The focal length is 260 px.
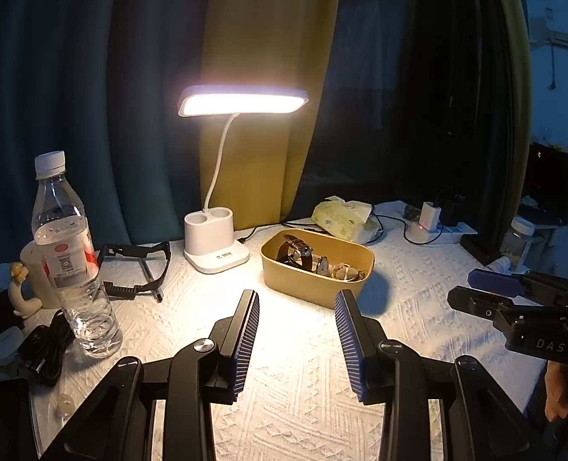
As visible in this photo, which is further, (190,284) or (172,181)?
(172,181)

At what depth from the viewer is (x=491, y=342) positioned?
0.265m

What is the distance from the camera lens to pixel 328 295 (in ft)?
1.122

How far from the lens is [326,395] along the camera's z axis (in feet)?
0.742

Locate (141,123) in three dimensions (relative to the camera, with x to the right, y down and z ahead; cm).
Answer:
(-23.6, -17.4, 35.9)

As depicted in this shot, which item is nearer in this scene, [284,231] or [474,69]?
[284,231]

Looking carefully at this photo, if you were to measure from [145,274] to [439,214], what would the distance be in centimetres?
60.5

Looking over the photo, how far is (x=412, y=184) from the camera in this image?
36.35 inches

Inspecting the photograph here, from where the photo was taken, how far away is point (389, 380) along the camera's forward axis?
0.218 feet

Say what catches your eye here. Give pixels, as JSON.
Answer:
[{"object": "water bottle", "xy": [72, 260]}]

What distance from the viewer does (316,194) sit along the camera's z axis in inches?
27.22

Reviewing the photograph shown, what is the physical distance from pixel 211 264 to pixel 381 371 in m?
0.374

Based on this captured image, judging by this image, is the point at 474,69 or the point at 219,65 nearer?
the point at 219,65

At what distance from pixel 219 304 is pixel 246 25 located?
17.50 inches

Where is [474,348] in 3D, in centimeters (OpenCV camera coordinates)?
(25.9, 16.4, 26.3)

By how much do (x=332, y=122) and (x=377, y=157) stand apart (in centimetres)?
22.7

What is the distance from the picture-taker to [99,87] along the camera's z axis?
11.21 inches

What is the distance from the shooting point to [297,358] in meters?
0.272
